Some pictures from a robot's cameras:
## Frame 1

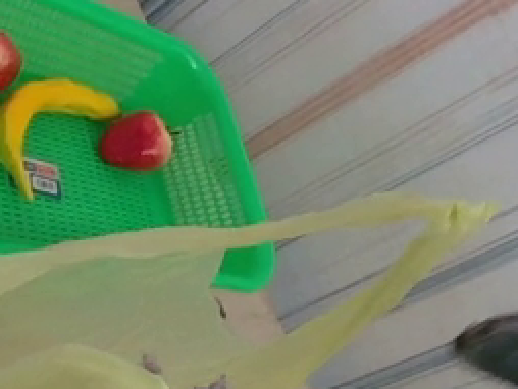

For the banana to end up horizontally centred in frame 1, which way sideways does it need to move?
right
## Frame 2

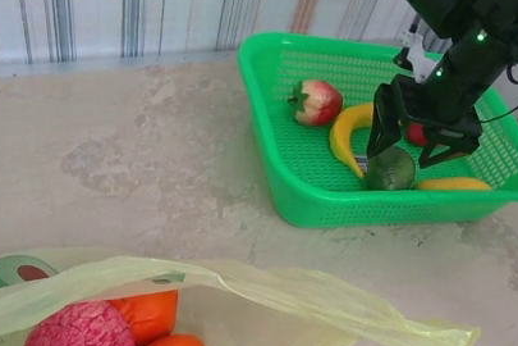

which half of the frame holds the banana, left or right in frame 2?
right
